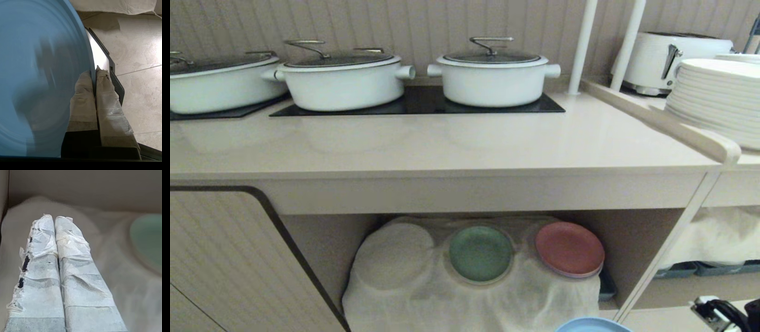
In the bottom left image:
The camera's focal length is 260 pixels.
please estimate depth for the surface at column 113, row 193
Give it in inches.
31 in

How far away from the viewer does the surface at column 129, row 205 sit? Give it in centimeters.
83 cm

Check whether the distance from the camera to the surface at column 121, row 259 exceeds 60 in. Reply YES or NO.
NO

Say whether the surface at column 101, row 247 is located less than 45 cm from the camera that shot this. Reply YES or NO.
NO

